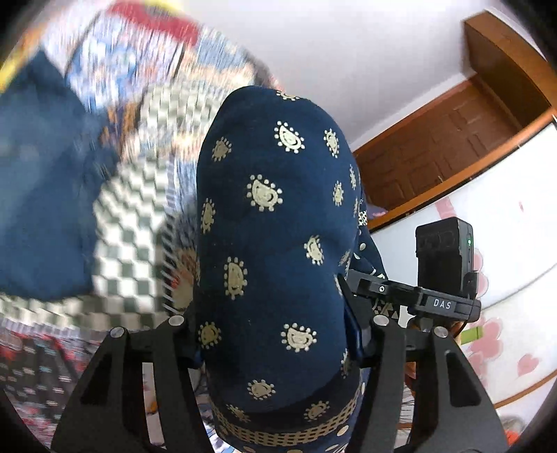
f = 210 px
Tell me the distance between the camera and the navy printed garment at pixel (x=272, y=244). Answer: The depth is 7.8 centimetres.
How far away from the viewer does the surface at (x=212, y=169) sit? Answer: I'd say 9.2 centimetres.
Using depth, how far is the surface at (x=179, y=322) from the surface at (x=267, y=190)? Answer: That's roughly 6.6 centimetres.
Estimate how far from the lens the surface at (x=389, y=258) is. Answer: Looks like 117.2 centimetres.
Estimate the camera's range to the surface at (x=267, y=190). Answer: It's about 8.2 centimetres away.
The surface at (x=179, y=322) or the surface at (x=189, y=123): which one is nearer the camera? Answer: Looks like the surface at (x=179, y=322).
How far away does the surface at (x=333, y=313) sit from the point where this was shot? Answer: Roughly 7.7 centimetres from the viewpoint.
